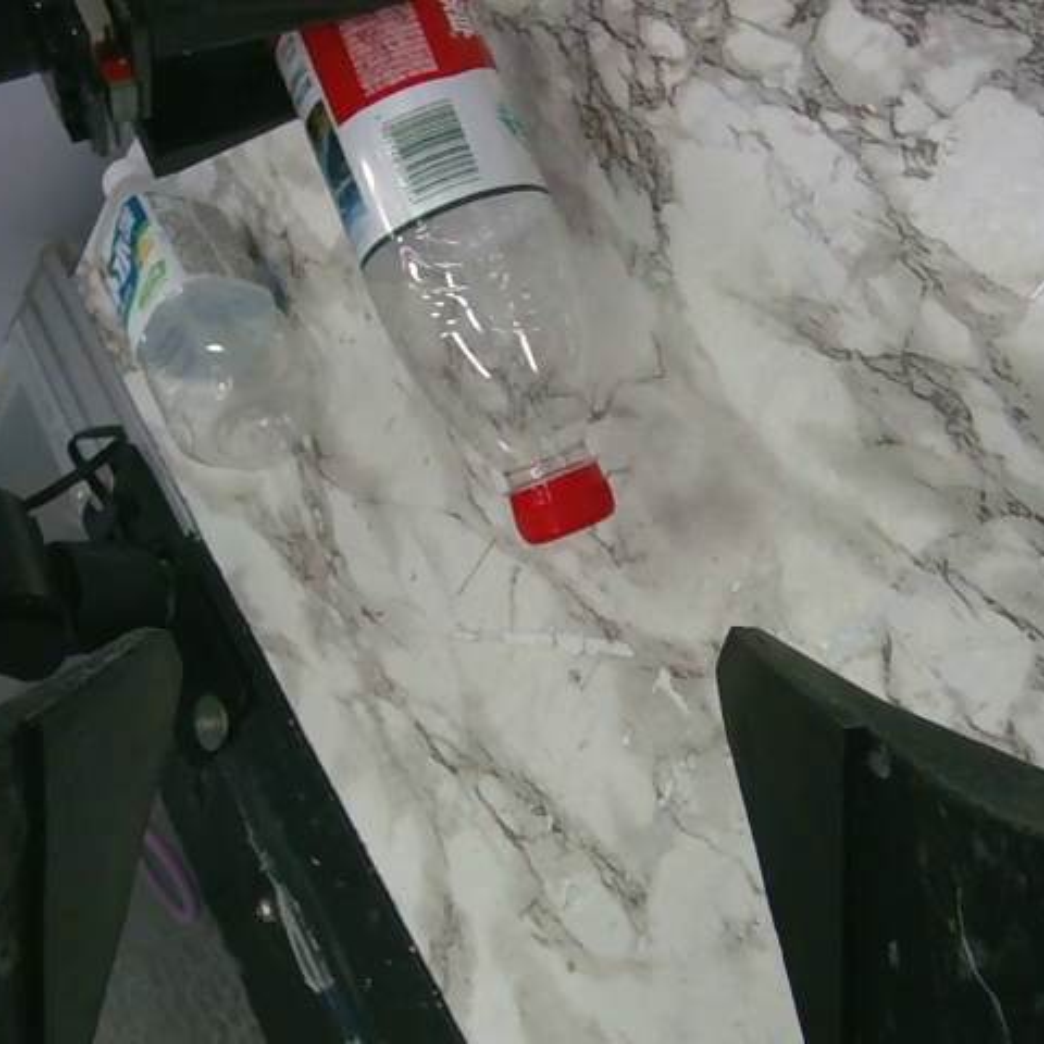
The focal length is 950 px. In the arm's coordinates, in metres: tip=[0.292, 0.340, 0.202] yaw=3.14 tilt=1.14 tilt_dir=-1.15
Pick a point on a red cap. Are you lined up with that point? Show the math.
Red cap: at (557, 505)
Going straight down, the gripper lands at: (860, 629)
Gap right in the image: about -0.067 m
Gap up in the image: about 0.038 m
Image right, in the arm's axes = (cos(yaw), sin(yaw)) = (cos(3.14), sin(3.14)) = (-1.000, 0.002)
Image up, in the arm's axes = (-sin(yaw), cos(yaw)) = (-0.002, -1.000)
Move = gap right * image right + gap up * image up = -0.067 * (-1.000, 0.002) + 0.038 * (-0.002, -1.000) = (0.067, -0.038) m
Goal = tip + move = (0.292, 0.340) + (0.067, -0.038) = (0.359, 0.302) m
Length of the move = sqrt(0.067^2 + (-0.038)^2) = 0.077 m
Lined up (within 0.02 m)? 0.077 >= 0.02, so no
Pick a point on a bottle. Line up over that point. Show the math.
Bottle: at (436, 185)
Going straight down, the gripper lands at: (860, 629)
Gap right in the image: about -0.073 m
Gap up in the image: about 0.126 m
Image right, in the arm's axes = (cos(yaw), sin(yaw)) = (cos(3.14), sin(3.14)) = (-1.000, 0.002)
Image up, in the arm's axes = (-sin(yaw), cos(yaw)) = (-0.002, -1.000)
Move = gap right * image right + gap up * image up = -0.073 * (-1.000, 0.002) + 0.126 * (-0.002, -1.000) = (0.073, -0.126) m
Goal = tip + move = (0.292, 0.340) + (0.073, -0.126) = (0.365, 0.214) m
Length of the move = sqrt(0.073^2 + (-0.126)^2) = 0.146 m
Lined up before moving (within 0.02 m)? 0.146 >= 0.02, so no
